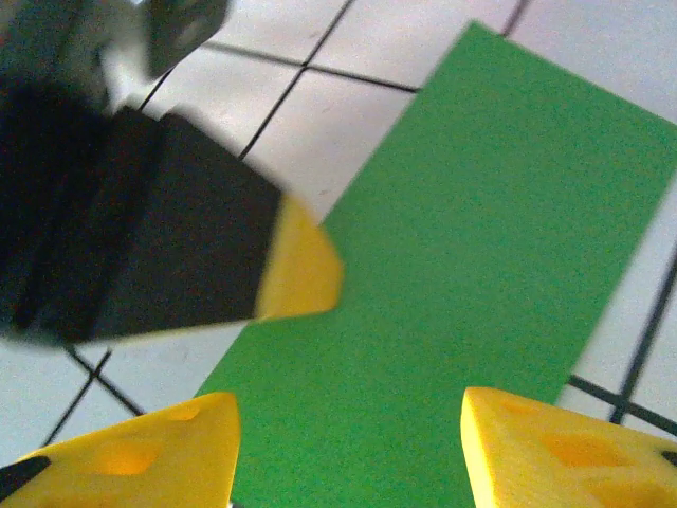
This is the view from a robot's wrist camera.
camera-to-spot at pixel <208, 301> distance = 10cm
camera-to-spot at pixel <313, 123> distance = 22cm
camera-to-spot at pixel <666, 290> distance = 14cm
